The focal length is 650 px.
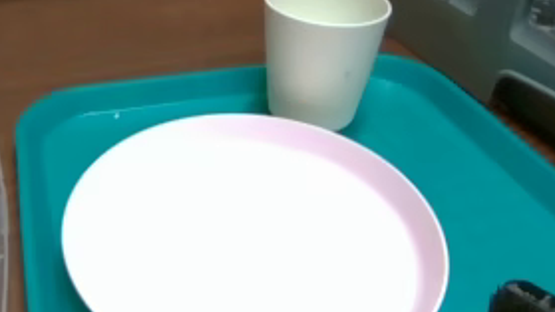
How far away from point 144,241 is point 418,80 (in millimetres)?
255

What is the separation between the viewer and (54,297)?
302 mm

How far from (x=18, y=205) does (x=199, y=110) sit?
0.141 meters

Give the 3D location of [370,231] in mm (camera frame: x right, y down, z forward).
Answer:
(48, 39, 360)

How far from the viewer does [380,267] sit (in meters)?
0.341

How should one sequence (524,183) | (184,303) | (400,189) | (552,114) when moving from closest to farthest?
(184,303) → (400,189) → (524,183) → (552,114)

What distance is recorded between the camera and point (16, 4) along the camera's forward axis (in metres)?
0.559

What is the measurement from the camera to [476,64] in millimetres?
499

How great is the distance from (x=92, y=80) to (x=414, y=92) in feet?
0.783

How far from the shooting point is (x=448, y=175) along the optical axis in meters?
0.418

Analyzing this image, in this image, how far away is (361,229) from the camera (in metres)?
0.361

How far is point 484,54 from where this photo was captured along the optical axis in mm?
492

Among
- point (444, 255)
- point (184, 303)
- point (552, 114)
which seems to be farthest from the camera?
point (552, 114)

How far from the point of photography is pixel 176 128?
1.264 feet

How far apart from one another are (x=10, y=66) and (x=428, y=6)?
0.335 metres

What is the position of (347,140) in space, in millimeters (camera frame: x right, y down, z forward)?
(40, -10, 393)

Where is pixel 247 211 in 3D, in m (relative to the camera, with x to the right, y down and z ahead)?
(-0.018, 0.030, 0.363)

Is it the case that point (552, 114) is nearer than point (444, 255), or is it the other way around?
point (444, 255)

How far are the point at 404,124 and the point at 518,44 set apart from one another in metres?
0.095

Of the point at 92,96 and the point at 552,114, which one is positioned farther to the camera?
the point at 552,114

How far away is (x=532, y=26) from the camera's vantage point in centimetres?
45.8

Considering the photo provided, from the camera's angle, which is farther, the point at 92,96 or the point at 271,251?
the point at 92,96

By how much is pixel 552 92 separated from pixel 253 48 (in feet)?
0.723
